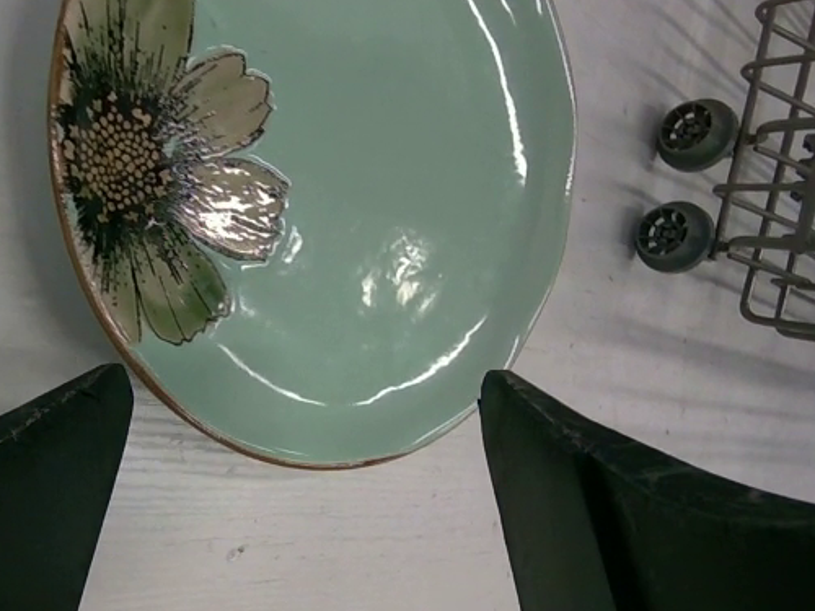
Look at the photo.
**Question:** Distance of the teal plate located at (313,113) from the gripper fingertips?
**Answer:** 10.0 centimeters

